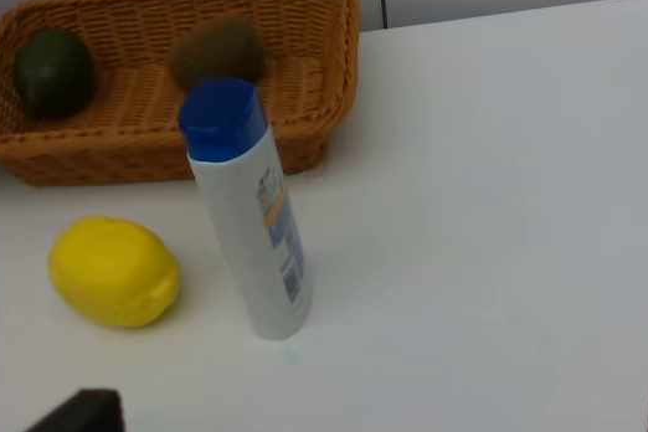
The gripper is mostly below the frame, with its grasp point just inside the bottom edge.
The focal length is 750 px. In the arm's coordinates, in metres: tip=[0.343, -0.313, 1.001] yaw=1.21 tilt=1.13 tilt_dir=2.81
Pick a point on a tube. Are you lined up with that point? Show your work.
Tube: pixel (245, 207)
Spot straight below the gripper: below the image
Error right in the image ≈ -0.066 m
Error up in the image ≈ 0.204 m
Image right, in the arm's axes = (cos(yaw), sin(yaw)) = (cos(1.21), sin(1.21)) = (0.353, 0.936)
Image up, in the arm's axes = (-sin(yaw), cos(yaw)) = (-0.936, 0.353)
Move = error right × image right + error up × image up = -0.066 × (0.353, 0.936) + 0.204 × (-0.936, 0.353) = (-0.214, 0.010) m
Goal = tip + move = (0.343, -0.313) + (-0.214, 0.010) = (0.129, -0.303) m
Length of the move = √((-0.214)² + 0.010²) = 0.214 m
Lined up (within 0.02 m)? 0.214 ≥ 0.02, so no
